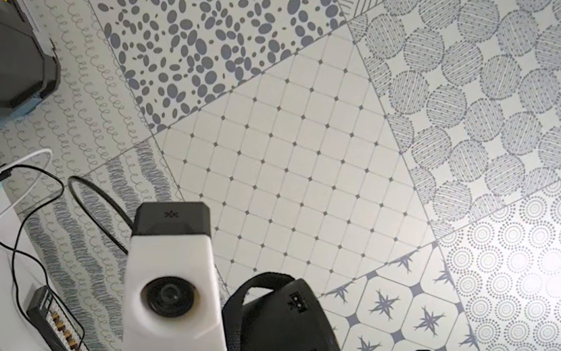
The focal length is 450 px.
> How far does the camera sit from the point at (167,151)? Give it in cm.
Depth: 73.0 cm.
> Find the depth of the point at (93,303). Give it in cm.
Approximately 71.1 cm.
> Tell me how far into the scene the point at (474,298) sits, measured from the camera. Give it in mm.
Approximately 820 mm.
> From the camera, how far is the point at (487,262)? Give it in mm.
Looks like 821 mm.
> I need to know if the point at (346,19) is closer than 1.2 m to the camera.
Yep.
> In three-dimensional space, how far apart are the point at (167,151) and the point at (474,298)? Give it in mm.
roughly 549 mm
